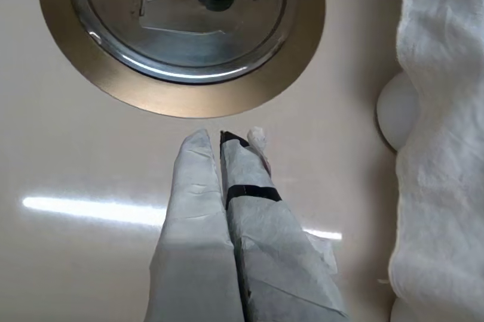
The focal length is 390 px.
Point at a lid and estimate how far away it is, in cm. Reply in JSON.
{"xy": [189, 21], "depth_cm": 41.1}
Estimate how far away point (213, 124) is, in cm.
38.5
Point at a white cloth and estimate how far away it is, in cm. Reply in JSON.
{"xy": [479, 262], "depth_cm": 27.9}
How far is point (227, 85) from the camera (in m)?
0.401
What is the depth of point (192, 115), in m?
0.385
